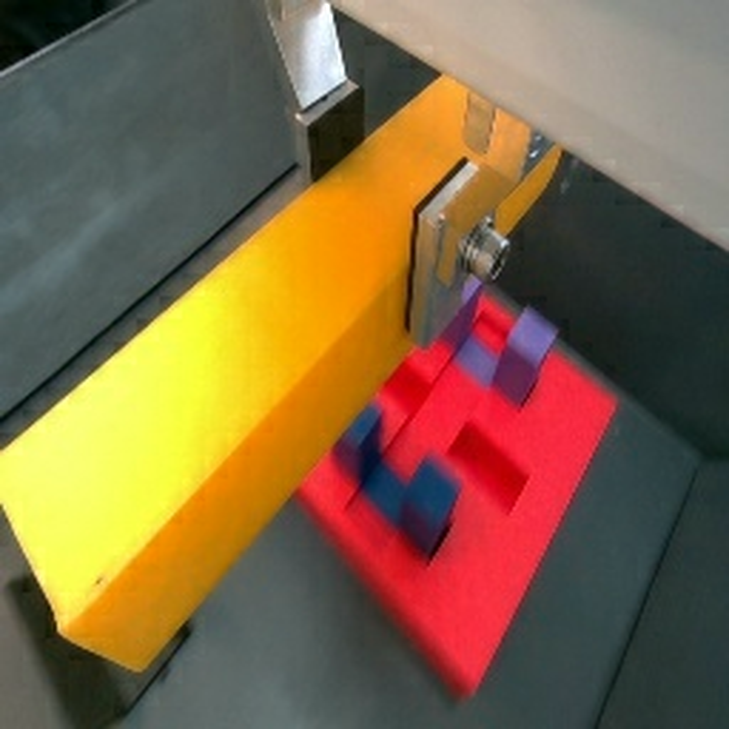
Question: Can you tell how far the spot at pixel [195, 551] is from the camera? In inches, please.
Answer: 4.5

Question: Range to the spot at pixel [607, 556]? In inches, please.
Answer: 15.5

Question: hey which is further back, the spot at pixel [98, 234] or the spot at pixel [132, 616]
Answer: spot at pixel [98, 234]

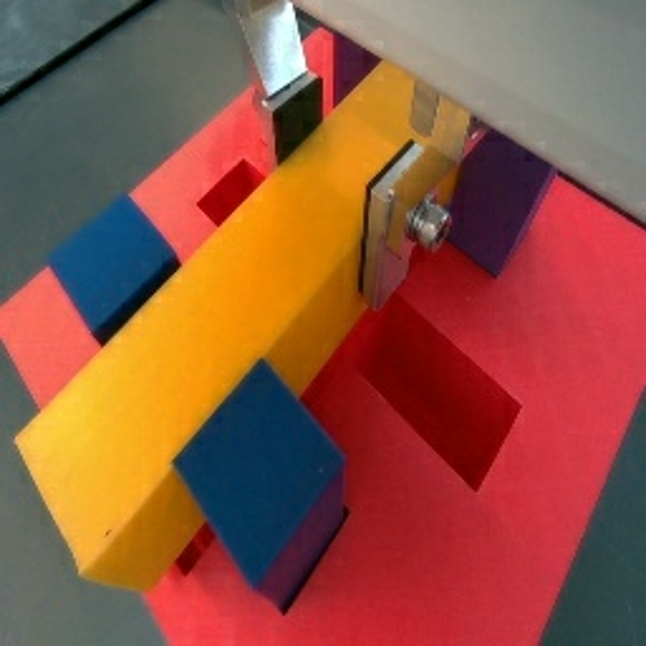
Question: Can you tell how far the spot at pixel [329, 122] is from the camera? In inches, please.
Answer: 5.6

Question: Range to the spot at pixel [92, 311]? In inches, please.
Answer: 4.5

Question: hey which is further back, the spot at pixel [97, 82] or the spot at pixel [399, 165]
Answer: spot at pixel [97, 82]

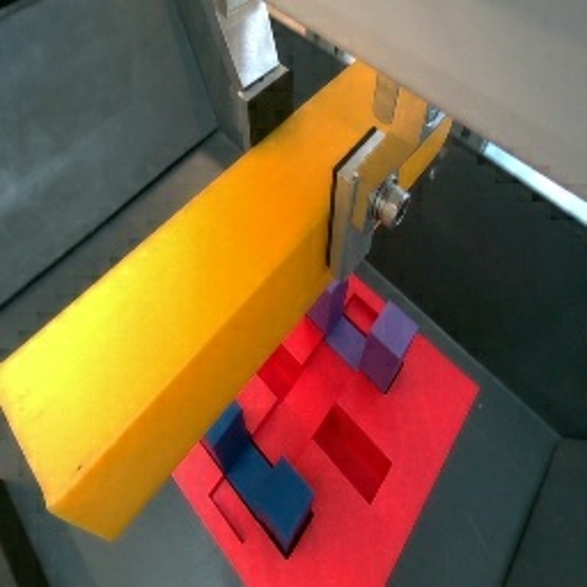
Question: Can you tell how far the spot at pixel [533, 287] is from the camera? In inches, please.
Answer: 12.3

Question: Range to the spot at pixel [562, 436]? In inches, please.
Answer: 14.4

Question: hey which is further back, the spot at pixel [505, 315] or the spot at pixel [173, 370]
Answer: spot at pixel [505, 315]

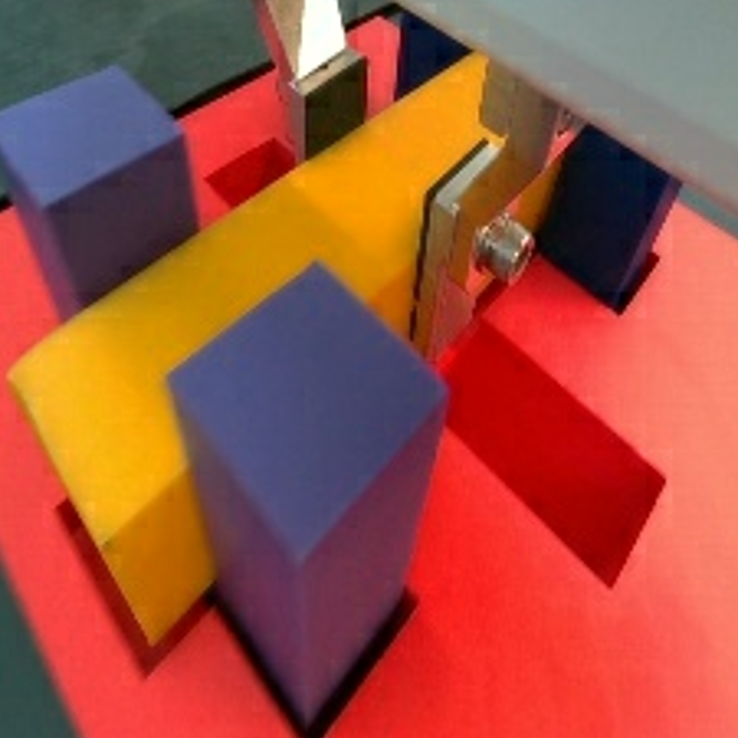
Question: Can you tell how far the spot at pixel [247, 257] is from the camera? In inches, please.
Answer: 4.4

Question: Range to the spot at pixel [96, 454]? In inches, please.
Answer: 3.2

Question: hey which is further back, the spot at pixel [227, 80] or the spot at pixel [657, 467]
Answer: spot at pixel [227, 80]

